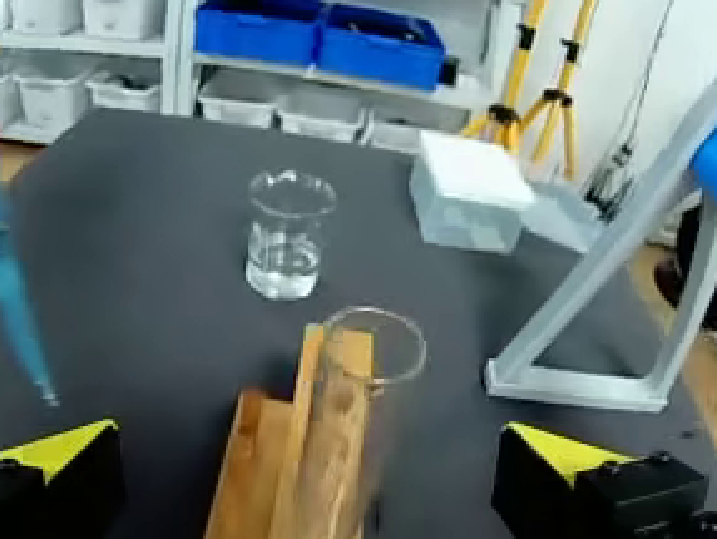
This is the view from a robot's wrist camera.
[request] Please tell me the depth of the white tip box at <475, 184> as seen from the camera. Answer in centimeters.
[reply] Depth: 50.0 centimeters.
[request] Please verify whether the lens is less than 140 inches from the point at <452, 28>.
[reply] yes
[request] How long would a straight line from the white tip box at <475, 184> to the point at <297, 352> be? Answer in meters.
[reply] Straight line: 0.245 meters.
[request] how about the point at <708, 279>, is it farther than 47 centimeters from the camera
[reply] no
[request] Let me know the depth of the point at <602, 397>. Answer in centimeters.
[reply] It's about 37.6 centimeters away.
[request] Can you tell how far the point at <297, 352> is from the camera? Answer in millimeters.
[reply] Depth: 374 millimeters.
